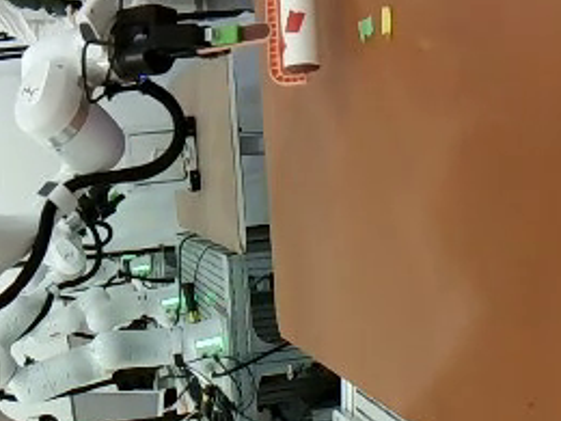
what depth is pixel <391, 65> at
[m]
It's 0.782 meters away.
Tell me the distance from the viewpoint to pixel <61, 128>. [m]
It's about 1.043 meters away.
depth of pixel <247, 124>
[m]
I'd say 2.314 meters.
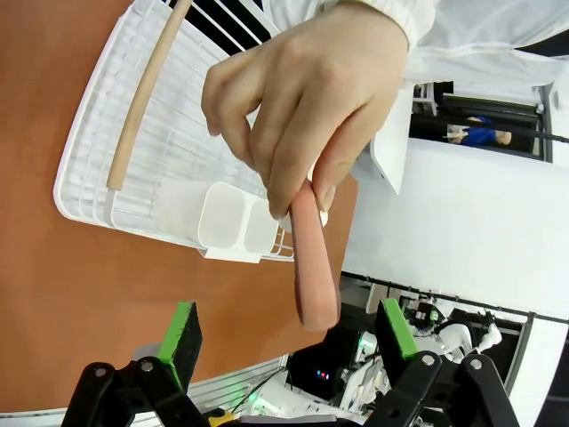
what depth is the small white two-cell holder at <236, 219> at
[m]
It's 0.383 meters away.
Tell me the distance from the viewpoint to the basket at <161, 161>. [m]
It's about 0.437 meters away.
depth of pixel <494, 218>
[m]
I'd say 1.398 meters.
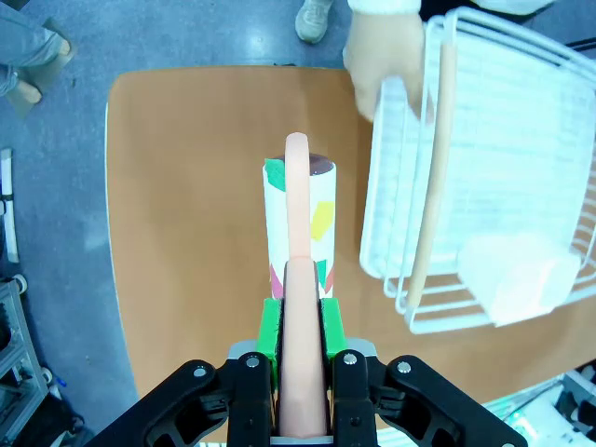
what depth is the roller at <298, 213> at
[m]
It's 0.158 meters away.
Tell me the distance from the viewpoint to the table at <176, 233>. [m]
It's about 0.426 meters away.
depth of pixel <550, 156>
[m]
I'd say 0.414 meters.
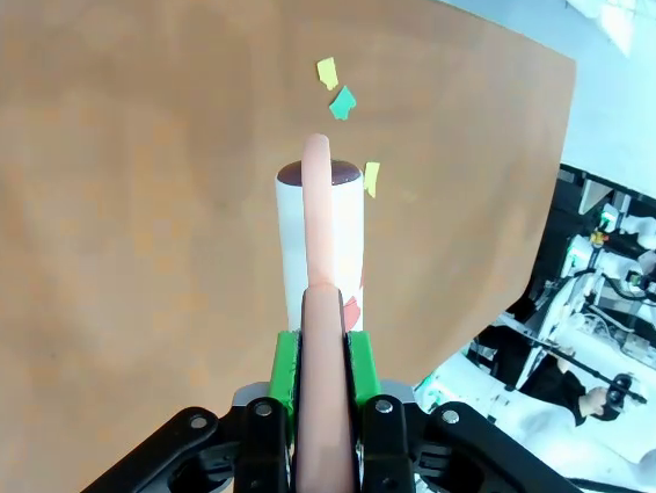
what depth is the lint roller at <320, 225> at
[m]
It's 0.162 meters away.
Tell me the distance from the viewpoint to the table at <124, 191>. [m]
It's about 0.242 meters away.
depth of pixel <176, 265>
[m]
I'd say 0.289 meters.
